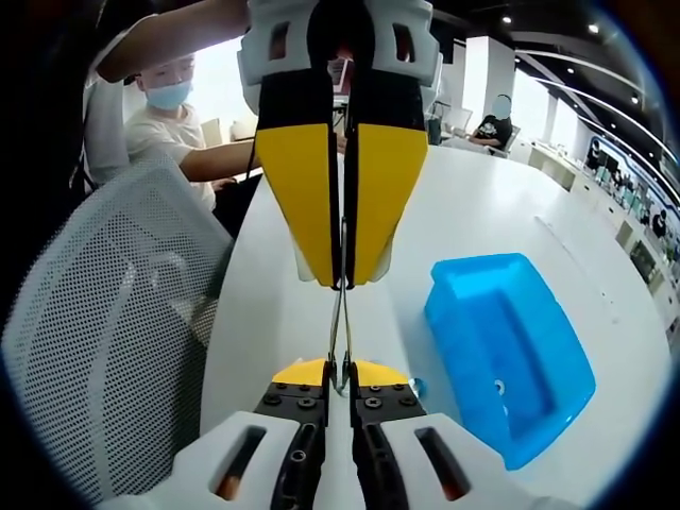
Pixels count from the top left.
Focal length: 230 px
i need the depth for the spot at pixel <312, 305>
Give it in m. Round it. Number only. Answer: 0.20
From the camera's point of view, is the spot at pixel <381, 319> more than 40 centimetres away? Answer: No.
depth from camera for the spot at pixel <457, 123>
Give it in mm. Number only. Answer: 2577
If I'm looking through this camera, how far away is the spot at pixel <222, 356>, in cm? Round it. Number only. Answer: 16
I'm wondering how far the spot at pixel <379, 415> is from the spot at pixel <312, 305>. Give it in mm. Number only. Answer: 146
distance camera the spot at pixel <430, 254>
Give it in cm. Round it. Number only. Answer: 25
